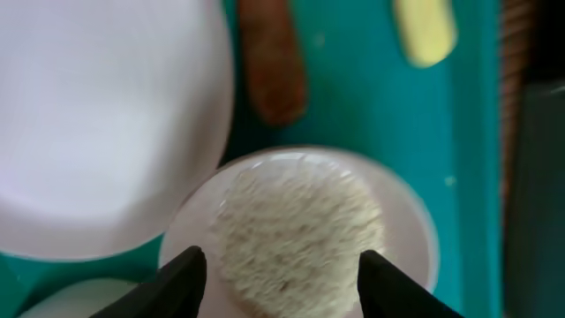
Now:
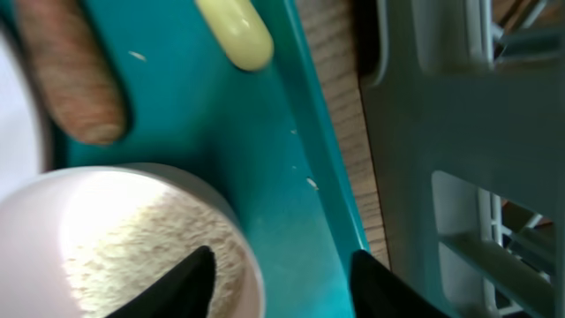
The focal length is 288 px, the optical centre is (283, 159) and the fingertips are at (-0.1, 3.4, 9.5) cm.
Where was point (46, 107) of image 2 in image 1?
[245, 88]
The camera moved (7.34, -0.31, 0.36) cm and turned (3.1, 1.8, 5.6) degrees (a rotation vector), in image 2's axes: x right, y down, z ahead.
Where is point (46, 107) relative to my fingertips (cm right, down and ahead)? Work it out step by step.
In image 1: (245, 88)
Lens distortion: small
With the camera's turn undone = (245, 88) rotated by (-3.1, -1.8, -5.6) degrees = (230, 108)
Parallax in x = 230 - 46 = 184 px
Pixels from centre = 230 - 283 = -53 px
Depth = (focal length * move right - pixels from centre * move ahead) / parallax = (288 * 7.34 - (-53) * 0.36) / 184 = (2113.92 - (-19.08)) / 184 = 2133 / 184 = 11.6 cm
Right of the camera ~ -9.7 cm
Down from the camera ~ -2.2 cm
From the fingertips = (right, down, depth) - fingertips = (-9.7, -2.2, 11.6) - (-0.1, 3.4, 9.5) = (-9.6, -5.6, 2.1) cm
Between the fingers? no
